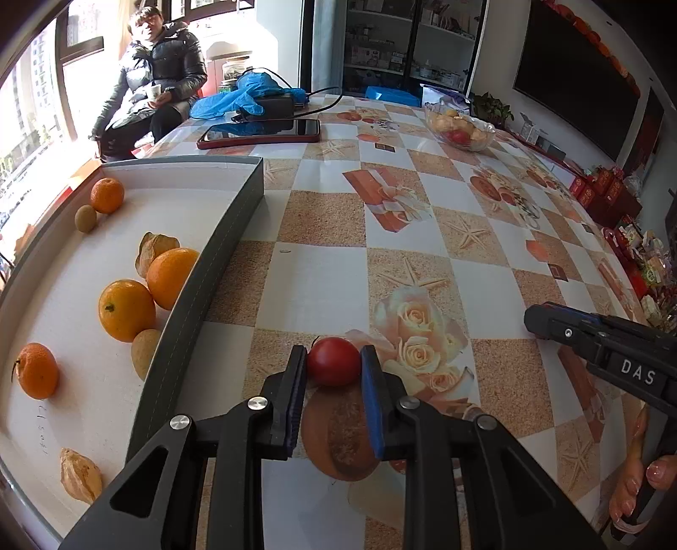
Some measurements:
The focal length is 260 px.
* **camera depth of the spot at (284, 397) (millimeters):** 82
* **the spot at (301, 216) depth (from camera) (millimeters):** 191
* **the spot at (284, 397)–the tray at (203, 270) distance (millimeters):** 79
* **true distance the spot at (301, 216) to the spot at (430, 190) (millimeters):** 135
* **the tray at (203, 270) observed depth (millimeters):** 121
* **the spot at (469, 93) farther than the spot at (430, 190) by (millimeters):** 1038
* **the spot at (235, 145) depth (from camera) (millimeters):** 271
